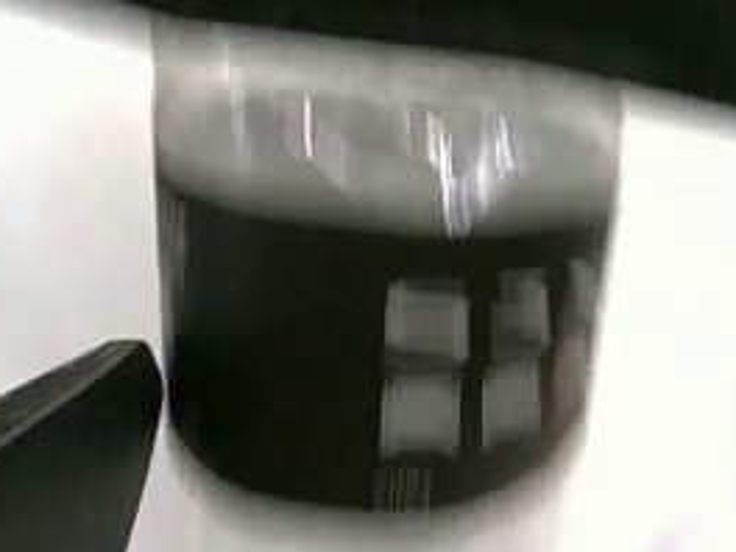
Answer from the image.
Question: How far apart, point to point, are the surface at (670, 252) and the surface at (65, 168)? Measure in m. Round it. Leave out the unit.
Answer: 0.23

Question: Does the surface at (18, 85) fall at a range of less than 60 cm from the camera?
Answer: Yep.

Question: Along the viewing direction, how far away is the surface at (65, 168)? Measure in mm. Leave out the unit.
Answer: 439

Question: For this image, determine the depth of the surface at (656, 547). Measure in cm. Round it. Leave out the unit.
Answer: 34

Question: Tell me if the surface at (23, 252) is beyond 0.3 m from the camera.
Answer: Yep.

